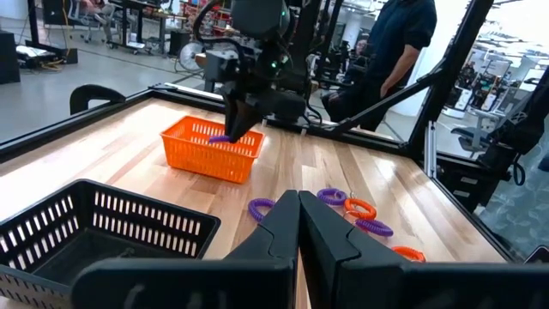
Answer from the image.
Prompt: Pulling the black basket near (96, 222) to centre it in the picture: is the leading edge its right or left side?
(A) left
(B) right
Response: (B)

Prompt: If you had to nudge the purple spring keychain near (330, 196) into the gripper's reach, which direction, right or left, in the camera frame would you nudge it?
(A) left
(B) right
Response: (A)

